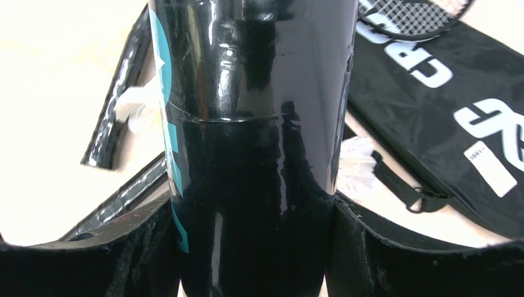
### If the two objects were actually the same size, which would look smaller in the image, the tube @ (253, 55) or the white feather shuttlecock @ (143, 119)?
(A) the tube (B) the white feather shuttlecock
B

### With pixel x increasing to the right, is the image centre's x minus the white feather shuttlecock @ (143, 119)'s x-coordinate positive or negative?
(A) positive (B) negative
A

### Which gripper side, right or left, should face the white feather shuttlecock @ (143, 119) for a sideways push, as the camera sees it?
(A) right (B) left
B

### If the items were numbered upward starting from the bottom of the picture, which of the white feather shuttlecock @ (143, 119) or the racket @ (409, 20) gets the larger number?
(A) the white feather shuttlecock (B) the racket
B

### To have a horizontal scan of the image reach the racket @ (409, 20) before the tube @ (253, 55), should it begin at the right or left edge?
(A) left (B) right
B

